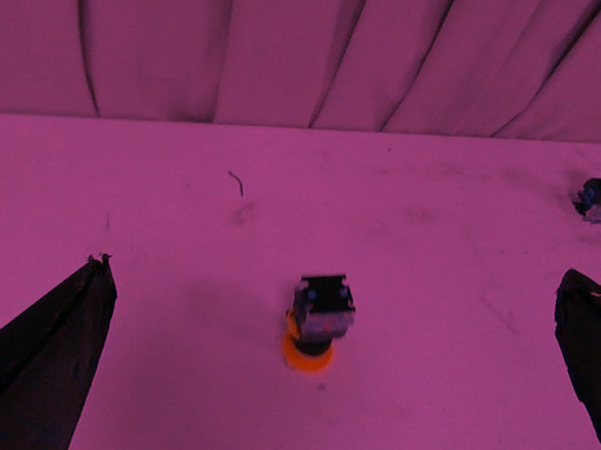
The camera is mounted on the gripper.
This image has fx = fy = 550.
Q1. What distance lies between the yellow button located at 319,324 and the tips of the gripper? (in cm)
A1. 27.5 centimeters

